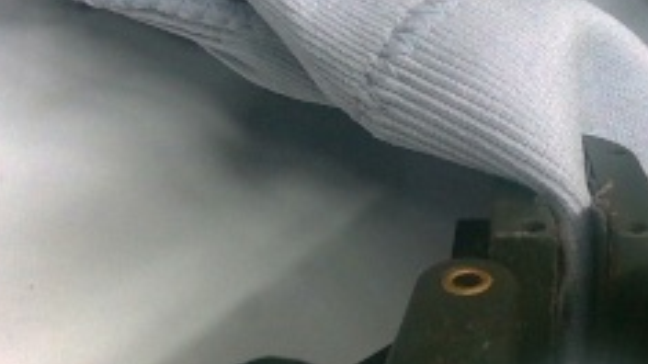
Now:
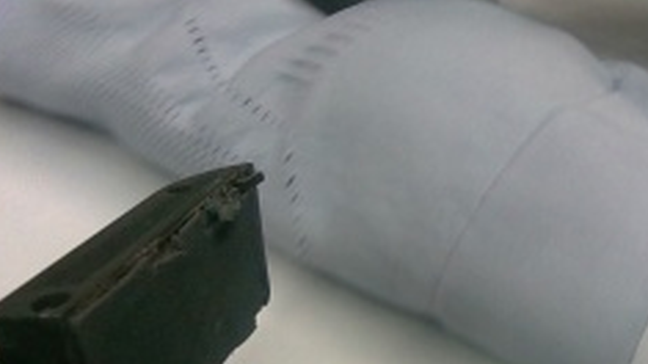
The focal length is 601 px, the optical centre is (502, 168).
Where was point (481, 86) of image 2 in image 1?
out of view
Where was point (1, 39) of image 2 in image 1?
out of view
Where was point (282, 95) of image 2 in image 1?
out of view
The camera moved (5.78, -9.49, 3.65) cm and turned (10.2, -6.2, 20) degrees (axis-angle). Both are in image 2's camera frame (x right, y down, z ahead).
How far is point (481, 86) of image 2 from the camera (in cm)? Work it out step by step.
Same point in image 1: out of view, so can't triangulate
Depth by eye ≈ 18.9 cm
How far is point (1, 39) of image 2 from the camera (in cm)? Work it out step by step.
Same point in image 1: out of view, so can't triangulate
Depth by eye ≈ 21.5 cm
